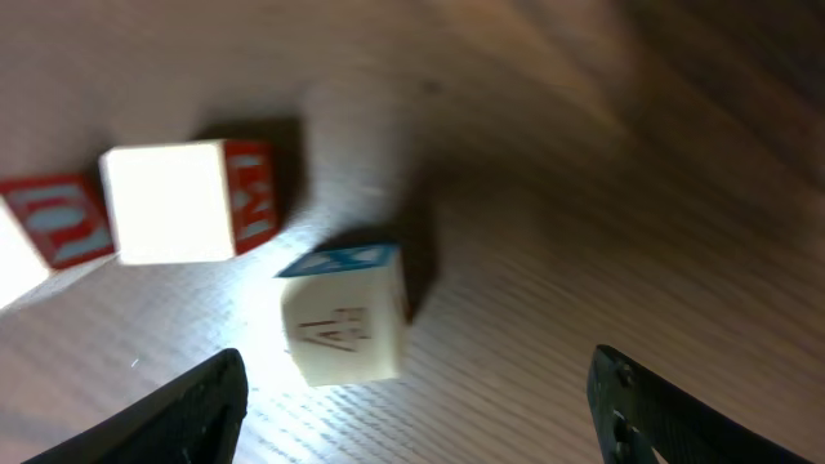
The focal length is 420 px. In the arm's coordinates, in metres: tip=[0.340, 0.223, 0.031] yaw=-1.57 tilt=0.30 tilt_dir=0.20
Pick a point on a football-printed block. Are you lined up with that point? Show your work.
Football-printed block: pixel (342, 297)
Spot straight below the gripper: (416, 321)
Error right in the image ≈ -0.017 m
Error up in the image ≈ 0.017 m
Image right, in the arm's axes = (cos(yaw), sin(yaw)) = (cos(-1.57), sin(-1.57)) = (0.001, -1.000)
Image up, in the arm's axes = (-sin(yaw), cos(yaw)) = (1.000, 0.001)
Move = error right × image right + error up × image up = -0.017 × (0.001, -1.000) + 0.017 × (1.000, 0.001) = (0.017, 0.017) m
Target = tip + move = (0.340, 0.223) + (0.017, 0.017) = (0.357, 0.240) m
Length of the move = √(0.017² + 0.017²) = 0.024 m
Lined up (within 0.02 m)? 0.024 ≥ 0.02, so no
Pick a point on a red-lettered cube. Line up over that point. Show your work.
Red-lettered cube: pixel (190, 192)
Spot straight below the gripper: (416, 321)
Error right in the image ≈ -0.054 m
Error up in the image ≈ 0.043 m
Image right, in the arm's axes = (cos(yaw), sin(yaw)) = (cos(-1.57), sin(-1.57)) = (0.001, -1.000)
Image up, in the arm's axes = (-sin(yaw), cos(yaw)) = (1.000, 0.001)
Move = error right × image right + error up × image up = -0.054 × (0.001, -1.000) + 0.043 × (1.000, 0.001) = (0.043, 0.054) m
Target = tip + move = (0.340, 0.223) + (0.043, 0.054) = (0.383, 0.277) m
Length of the move = √(0.043² + 0.054²) = 0.069 m
Lined up to begin with (within 0.02 m)? 0.069 ≥ 0.02, so no
